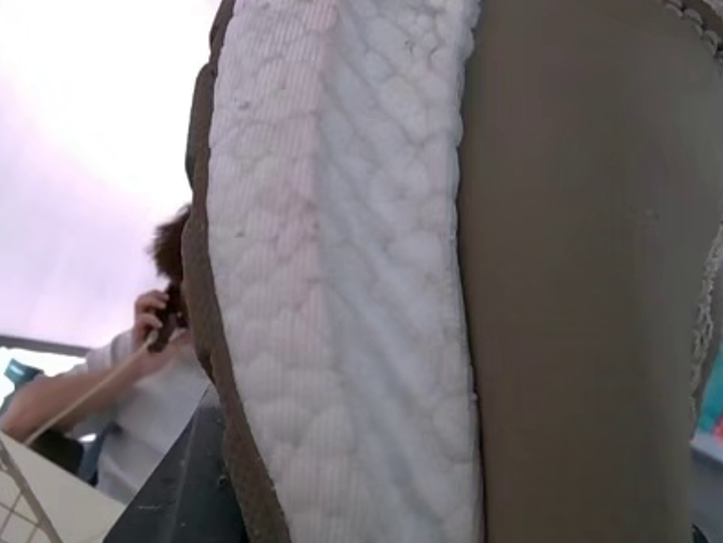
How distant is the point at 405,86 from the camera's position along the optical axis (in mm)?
69

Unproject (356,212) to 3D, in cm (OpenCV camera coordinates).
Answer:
(0.0, -0.5, 6.4)

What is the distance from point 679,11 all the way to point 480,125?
2.7cm

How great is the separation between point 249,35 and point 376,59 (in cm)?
1.3

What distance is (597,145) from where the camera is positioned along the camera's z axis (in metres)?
0.070

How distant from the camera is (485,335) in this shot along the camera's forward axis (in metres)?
0.064

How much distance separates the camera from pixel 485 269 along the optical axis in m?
0.065

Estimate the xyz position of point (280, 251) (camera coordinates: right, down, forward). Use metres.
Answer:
(-0.007, -0.002, 0.064)

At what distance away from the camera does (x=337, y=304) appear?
62 millimetres

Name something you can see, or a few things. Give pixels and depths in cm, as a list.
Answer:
- white sole [361, 361]: 6.1 cm

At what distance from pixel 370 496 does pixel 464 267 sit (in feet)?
0.072

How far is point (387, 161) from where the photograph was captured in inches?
2.62

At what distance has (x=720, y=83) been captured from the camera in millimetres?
80

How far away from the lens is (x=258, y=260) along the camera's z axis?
0.212ft

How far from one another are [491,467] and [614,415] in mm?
11
